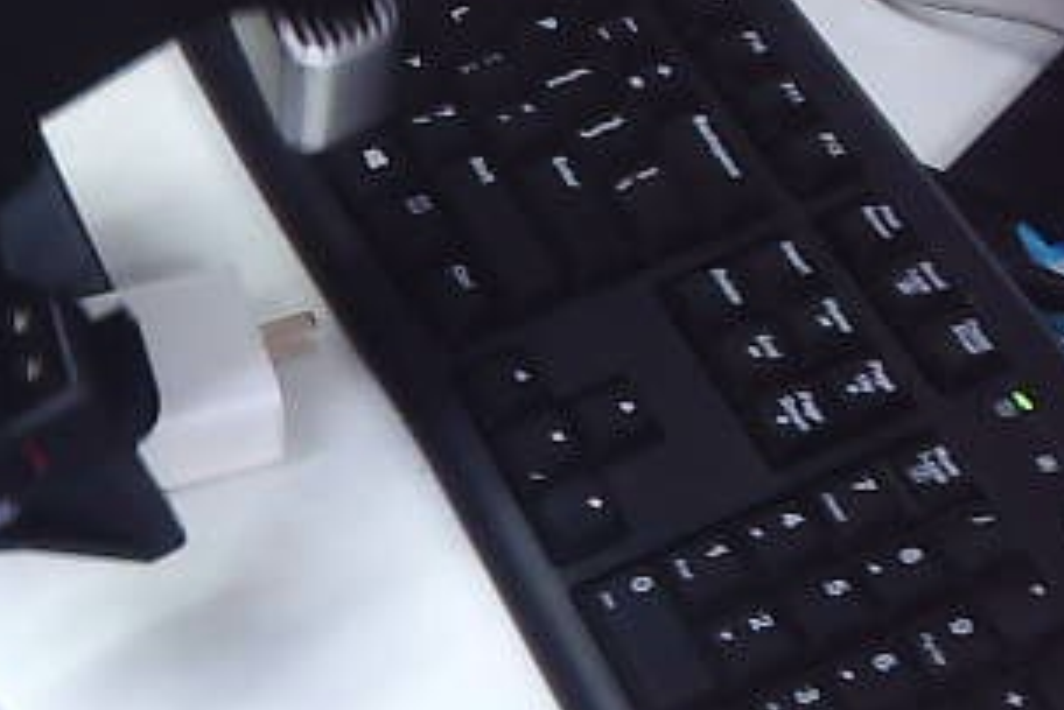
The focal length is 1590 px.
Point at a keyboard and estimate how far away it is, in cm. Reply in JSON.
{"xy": [834, 554], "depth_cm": 36.3}
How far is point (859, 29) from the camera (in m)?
0.48
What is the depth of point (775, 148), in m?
0.41
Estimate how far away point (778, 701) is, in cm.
35.0
